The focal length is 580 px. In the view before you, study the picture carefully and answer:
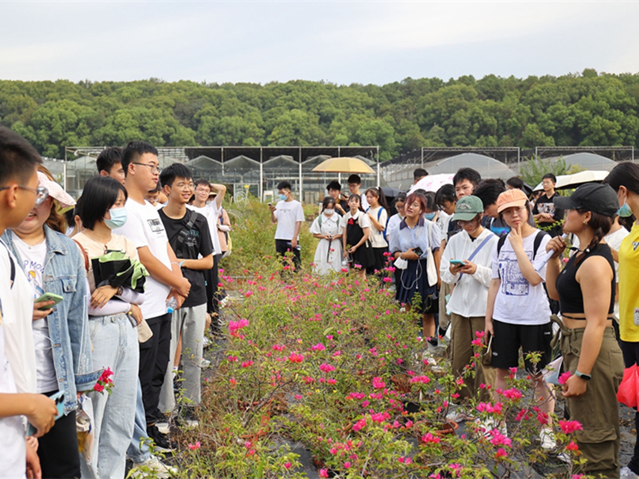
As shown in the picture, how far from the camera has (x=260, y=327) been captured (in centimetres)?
517

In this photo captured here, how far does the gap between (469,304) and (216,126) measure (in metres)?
63.0

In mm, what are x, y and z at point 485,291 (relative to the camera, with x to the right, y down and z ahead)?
(1245, 389, 4369)

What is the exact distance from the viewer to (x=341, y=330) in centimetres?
479

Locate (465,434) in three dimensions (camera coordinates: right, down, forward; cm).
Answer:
(78, 104, 310)

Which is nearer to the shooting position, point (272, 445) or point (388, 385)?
point (272, 445)

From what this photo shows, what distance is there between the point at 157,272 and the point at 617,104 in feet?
217

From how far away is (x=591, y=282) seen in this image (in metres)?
2.87

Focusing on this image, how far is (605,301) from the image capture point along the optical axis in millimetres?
2853

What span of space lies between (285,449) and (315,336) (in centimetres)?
197

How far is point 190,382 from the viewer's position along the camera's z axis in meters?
4.30

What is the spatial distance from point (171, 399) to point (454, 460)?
2046mm

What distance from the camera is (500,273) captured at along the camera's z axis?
3.96m

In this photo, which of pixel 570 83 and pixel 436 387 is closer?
pixel 436 387

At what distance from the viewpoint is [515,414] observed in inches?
155

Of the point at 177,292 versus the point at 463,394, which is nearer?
the point at 177,292

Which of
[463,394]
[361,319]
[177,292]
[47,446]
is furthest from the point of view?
[361,319]

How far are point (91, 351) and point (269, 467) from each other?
0.98 meters

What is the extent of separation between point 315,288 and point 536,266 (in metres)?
3.45

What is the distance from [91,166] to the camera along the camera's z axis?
2377 centimetres

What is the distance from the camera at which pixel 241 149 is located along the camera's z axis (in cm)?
2835

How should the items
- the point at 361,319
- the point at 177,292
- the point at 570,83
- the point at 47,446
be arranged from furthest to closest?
1. the point at 570,83
2. the point at 361,319
3. the point at 177,292
4. the point at 47,446

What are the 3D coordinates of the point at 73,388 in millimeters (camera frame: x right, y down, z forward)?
(-992, 602, 2302)
